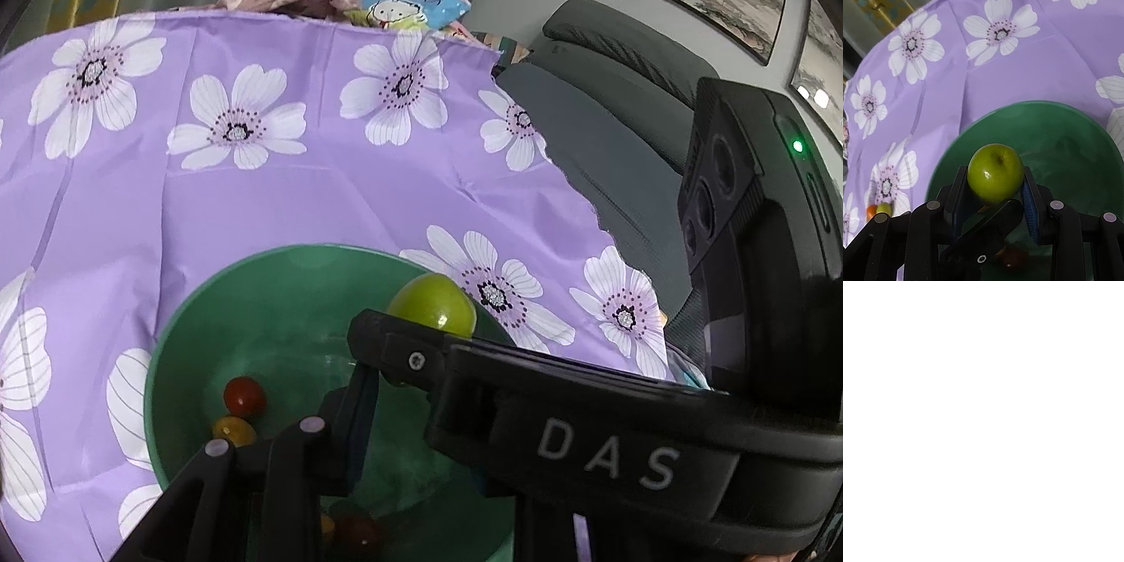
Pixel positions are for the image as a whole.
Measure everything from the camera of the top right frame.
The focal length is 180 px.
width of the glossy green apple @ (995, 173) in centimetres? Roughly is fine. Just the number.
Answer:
3
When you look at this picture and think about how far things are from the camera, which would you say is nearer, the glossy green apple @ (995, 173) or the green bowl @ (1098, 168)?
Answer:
glossy green apple
